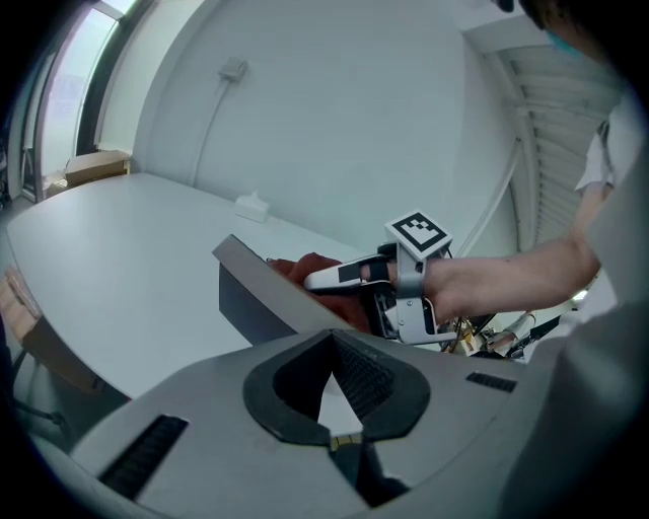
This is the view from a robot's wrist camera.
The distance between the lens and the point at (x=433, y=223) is 166 millimeters.
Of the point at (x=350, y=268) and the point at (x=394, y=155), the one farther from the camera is the point at (x=394, y=155).
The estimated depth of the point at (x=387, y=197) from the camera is 648 millimeters.
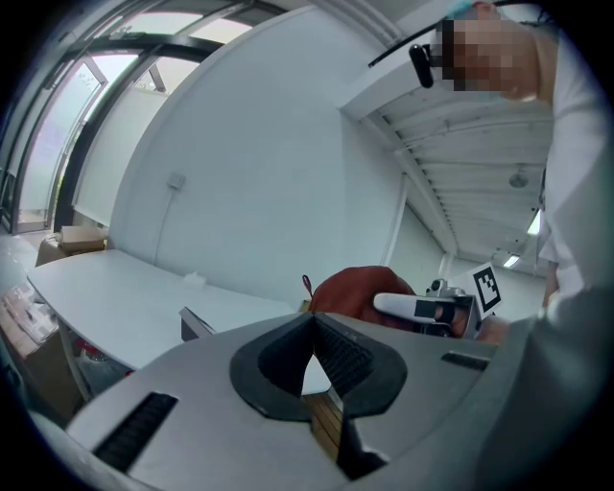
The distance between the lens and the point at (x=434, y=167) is 1353 millimeters.
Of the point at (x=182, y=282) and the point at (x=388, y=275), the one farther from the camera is the point at (x=182, y=282).
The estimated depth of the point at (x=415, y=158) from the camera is 1406 millimeters.
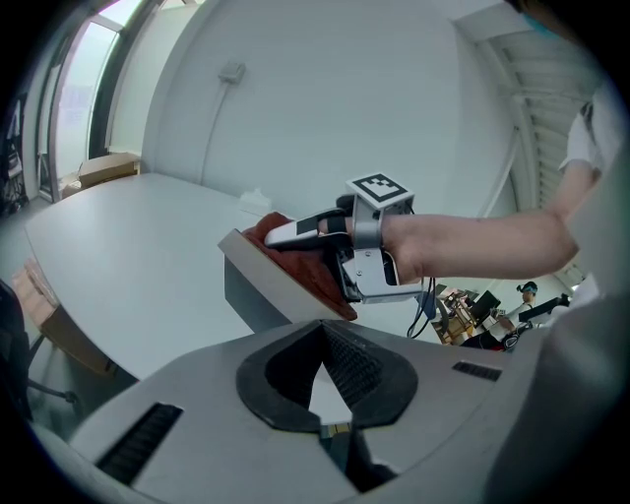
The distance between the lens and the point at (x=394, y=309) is 380 millimeters.
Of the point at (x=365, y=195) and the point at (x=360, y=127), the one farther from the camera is the point at (x=360, y=127).
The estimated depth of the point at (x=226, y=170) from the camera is 521 millimeters.
